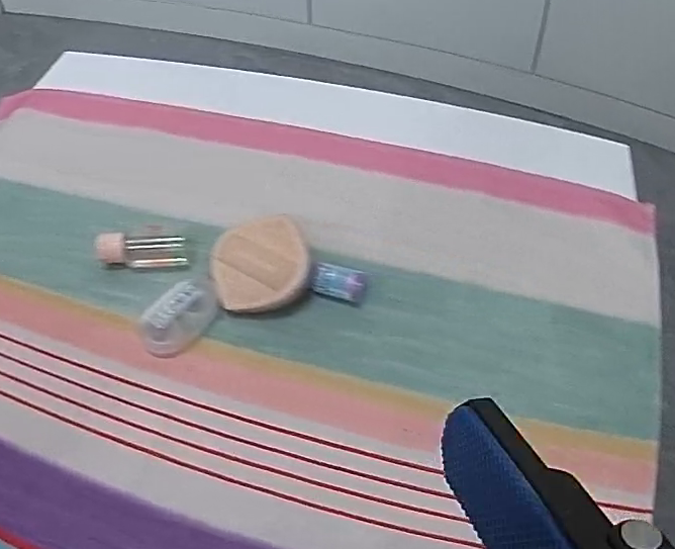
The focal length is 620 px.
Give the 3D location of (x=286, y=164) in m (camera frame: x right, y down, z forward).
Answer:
(-0.038, -0.083, 0.463)

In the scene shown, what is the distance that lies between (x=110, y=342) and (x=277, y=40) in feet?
3.472

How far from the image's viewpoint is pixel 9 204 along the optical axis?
1.400 ft

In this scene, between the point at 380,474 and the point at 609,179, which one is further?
the point at 609,179

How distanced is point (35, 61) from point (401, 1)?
853 millimetres

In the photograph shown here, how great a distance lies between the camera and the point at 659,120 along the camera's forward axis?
3.675 feet

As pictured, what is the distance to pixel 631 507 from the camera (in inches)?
12.69

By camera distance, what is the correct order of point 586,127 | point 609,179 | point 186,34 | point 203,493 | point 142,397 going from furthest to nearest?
point 186,34 > point 586,127 > point 609,179 > point 142,397 > point 203,493

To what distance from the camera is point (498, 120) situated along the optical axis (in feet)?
1.646

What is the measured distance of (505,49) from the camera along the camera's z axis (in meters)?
1.123

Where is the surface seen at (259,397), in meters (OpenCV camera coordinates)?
(-0.043, 0.071, 0.354)

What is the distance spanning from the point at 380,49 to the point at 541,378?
3.256 feet

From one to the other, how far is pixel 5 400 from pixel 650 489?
1.304 feet

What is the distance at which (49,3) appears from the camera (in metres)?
1.354

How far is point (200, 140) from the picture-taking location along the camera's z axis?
0.475m

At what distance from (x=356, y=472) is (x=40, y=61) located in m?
1.321

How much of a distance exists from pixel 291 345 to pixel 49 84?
353 millimetres

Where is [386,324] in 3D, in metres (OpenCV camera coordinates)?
(0.031, 0.031, 0.388)

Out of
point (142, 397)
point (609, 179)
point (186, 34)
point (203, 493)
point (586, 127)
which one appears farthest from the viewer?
point (186, 34)

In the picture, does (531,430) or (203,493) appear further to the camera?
(531,430)

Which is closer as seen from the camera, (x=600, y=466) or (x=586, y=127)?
(x=600, y=466)

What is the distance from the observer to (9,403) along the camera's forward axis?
0.337m

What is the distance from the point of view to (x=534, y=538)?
8.4 centimetres
